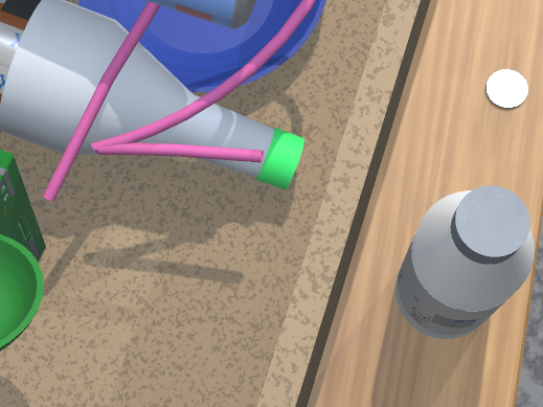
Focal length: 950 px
Prompt: How far into the scene is the surface at (254, 349), counting from the camera, in inches? Roughly is fine.
Response: 20 in

Prompt: What's the depth of the coin at (506, 89) in this frame, in inches? Roughly is fine.
Response: 22 in

Prompt: Depth estimate for the bottle at (465, 262), please. (in inches) Roughly is fine.
Response: 16 in

Prompt: Distance from the bottle at (465, 262) to the surface at (24, 168), in inches? Roughly is fine.
Response: 11 in

